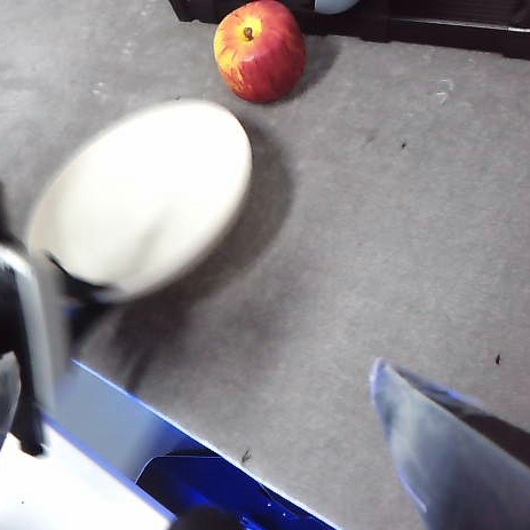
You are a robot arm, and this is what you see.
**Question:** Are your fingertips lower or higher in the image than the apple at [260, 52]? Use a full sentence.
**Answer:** In the image, the fingertips appear lower than the apple at [260, 52].

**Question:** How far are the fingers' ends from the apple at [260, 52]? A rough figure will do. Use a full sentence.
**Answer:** The gap between the jaw tips and the apple at [260, 52] is about 0.32m.

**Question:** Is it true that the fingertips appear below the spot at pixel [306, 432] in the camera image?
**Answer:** No.

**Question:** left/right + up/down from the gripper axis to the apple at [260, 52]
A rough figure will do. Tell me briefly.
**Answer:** You'd move 0.05m right and 0.09m up.

